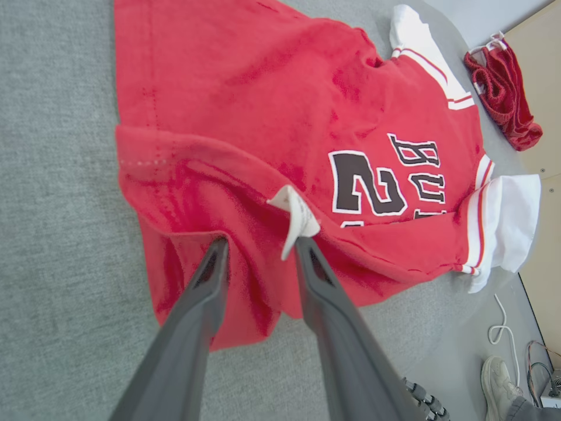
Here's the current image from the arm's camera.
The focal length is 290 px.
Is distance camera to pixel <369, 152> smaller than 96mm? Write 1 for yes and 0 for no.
0
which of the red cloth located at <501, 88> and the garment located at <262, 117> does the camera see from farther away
Probably the red cloth.
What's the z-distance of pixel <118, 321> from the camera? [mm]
The depth is 107mm.
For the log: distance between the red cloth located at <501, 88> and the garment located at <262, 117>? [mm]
Around 455mm.
